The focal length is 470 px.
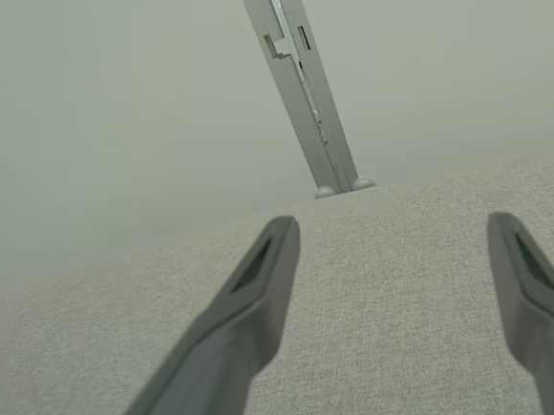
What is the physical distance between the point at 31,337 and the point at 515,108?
66.8 centimetres

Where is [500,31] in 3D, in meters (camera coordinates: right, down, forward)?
(0.318, -0.255, 0.622)

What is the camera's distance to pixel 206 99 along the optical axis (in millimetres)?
783

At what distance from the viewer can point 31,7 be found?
0.774 meters

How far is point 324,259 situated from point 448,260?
4.01 inches

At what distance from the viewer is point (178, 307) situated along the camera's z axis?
398 millimetres

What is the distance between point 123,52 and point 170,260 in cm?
43.5

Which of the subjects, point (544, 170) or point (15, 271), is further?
point (15, 271)

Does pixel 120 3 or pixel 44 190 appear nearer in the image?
pixel 120 3

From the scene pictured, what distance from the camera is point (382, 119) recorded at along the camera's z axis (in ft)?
2.400

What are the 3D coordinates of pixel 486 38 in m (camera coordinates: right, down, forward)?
(0.301, -0.246, 0.630)

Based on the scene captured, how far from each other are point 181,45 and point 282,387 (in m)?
0.601

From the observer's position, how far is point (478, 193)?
1.257ft

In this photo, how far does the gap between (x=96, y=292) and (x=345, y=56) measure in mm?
459

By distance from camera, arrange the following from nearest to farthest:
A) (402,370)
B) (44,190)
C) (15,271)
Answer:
(402,370), (44,190), (15,271)

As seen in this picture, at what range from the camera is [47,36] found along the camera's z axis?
79.2cm

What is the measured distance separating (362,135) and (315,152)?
0.084 m

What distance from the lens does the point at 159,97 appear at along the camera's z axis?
0.801 meters

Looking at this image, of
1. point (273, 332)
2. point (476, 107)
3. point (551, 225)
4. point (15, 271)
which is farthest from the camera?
point (15, 271)

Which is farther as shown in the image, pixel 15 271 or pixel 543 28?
pixel 15 271

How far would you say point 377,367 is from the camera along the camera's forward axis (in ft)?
0.874

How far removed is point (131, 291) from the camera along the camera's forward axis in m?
0.455

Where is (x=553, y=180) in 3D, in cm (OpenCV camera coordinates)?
(22.9, -2.2, 35.5)
